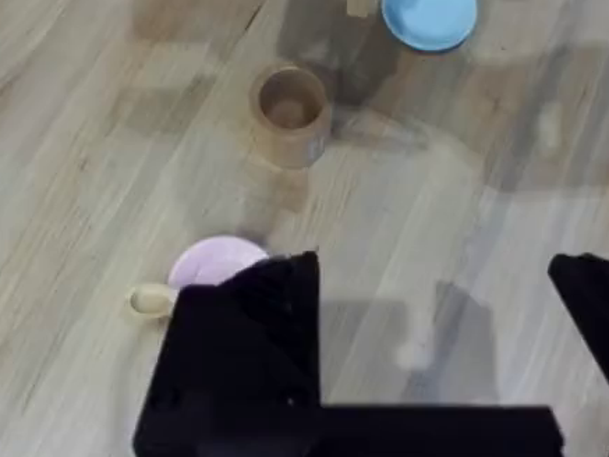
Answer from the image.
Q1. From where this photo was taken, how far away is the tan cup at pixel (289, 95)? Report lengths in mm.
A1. 366 millimetres

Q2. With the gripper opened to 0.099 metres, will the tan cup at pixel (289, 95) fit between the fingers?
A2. Yes

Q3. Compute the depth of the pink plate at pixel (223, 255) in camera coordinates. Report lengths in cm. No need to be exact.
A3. 36 centimetres

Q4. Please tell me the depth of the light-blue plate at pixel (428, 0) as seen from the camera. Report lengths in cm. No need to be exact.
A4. 42 centimetres

